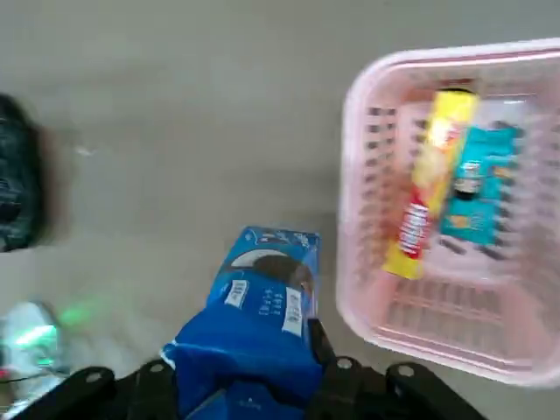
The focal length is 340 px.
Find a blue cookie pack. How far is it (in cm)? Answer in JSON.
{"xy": [249, 334], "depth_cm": 12.2}
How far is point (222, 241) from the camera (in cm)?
60.1
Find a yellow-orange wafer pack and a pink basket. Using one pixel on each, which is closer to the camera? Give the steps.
Yellow-orange wafer pack: pixel (453, 105), depth ≈ 30.9 cm
Pink basket: pixel (481, 315), depth ≈ 36.5 cm
Depths: 30.9 < 36.5
Closer to the camera: yellow-orange wafer pack
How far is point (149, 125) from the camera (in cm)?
61.6
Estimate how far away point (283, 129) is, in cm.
49.8
